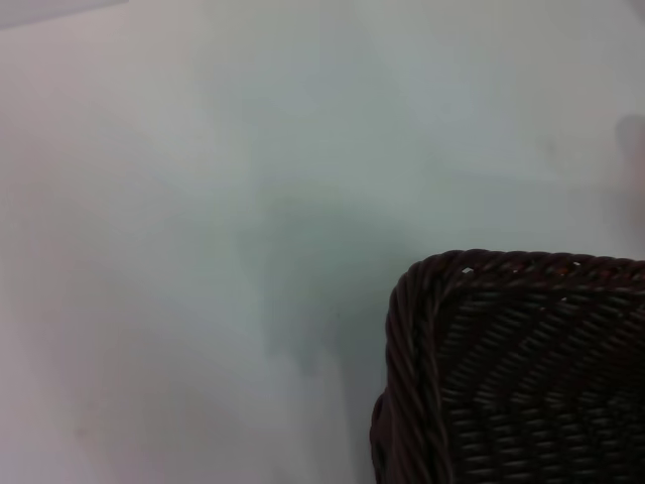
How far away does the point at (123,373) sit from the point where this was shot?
Depth: 27.2 centimetres.

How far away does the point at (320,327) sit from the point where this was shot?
Depth: 30.2 centimetres.

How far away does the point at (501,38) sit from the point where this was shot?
Depth: 40.9 centimetres.

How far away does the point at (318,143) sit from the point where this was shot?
Depth: 34.5 centimetres.

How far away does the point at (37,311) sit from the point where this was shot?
Depth: 27.6 centimetres.

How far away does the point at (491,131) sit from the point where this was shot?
Depth: 37.5 centimetres.

